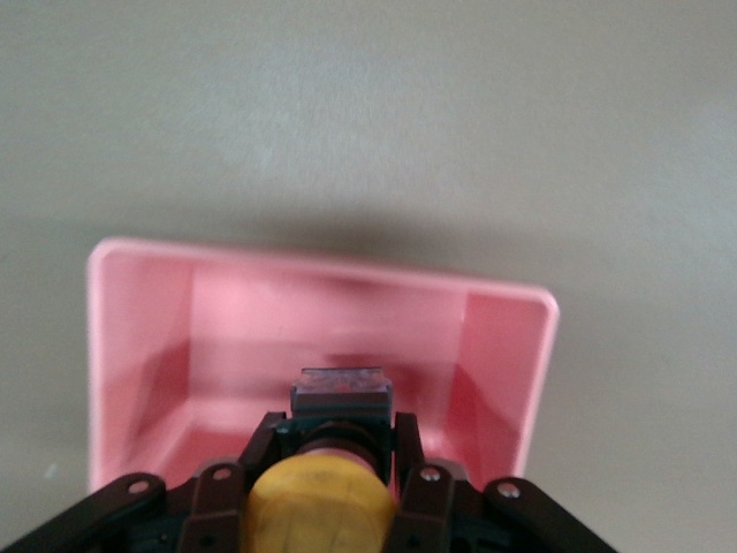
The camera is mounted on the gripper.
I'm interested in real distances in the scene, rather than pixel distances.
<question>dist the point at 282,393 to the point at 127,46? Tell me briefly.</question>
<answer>roughly 16.4 centimeters</answer>
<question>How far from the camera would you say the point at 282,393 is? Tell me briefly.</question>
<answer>The point at 282,393 sits about 21.4 centimeters away.</answer>
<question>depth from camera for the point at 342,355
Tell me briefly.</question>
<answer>Its depth is about 21.2 centimeters.</answer>
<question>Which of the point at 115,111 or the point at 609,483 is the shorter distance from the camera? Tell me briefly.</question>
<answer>That's the point at 115,111.</answer>
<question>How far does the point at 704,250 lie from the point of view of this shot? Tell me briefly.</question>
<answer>Its depth is about 21.5 centimeters.</answer>
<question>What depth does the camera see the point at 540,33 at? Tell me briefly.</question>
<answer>19.1 centimeters, roughly.</answer>
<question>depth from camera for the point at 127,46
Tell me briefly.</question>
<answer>About 18.0 centimeters from the camera.</answer>
